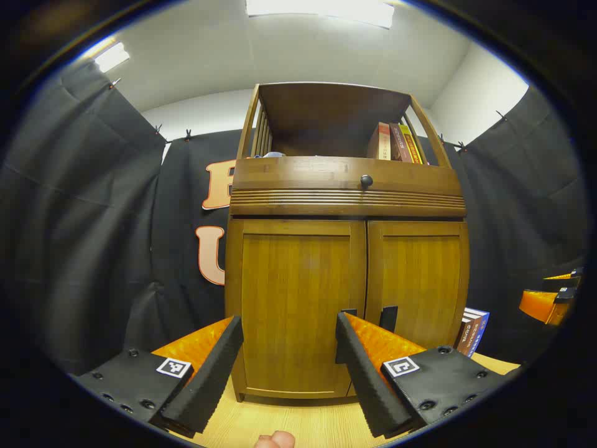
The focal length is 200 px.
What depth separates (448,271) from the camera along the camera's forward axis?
35.4 cm

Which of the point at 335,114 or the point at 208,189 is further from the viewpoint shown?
the point at 208,189

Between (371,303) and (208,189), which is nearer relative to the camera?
(371,303)

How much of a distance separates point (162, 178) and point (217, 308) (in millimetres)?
917

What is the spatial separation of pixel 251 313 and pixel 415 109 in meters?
0.922

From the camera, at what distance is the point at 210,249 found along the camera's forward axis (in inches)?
34.69

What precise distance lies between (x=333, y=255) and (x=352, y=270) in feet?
0.176

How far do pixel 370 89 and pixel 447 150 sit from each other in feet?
2.948

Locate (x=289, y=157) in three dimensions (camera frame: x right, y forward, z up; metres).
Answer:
(-0.020, 0.450, 0.179)

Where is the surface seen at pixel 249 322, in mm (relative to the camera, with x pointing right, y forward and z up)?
(-99, 354, -229)

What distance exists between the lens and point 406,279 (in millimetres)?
375

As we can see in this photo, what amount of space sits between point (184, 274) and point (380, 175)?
1040mm

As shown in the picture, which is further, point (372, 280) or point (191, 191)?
point (191, 191)

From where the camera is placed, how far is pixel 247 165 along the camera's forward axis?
1.469 ft

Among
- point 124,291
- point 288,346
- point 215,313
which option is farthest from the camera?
point 215,313

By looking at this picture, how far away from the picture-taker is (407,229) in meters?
0.392

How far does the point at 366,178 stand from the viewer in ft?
1.308

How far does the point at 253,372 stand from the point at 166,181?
1.159 metres

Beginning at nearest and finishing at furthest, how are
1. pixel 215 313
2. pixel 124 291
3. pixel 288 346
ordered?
pixel 288 346
pixel 124 291
pixel 215 313

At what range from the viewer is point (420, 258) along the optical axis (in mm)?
377

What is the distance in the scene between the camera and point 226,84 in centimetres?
190.5

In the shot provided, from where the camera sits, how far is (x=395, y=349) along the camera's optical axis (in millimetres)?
81

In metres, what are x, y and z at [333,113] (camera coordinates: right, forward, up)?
(0.161, 0.741, 0.549)
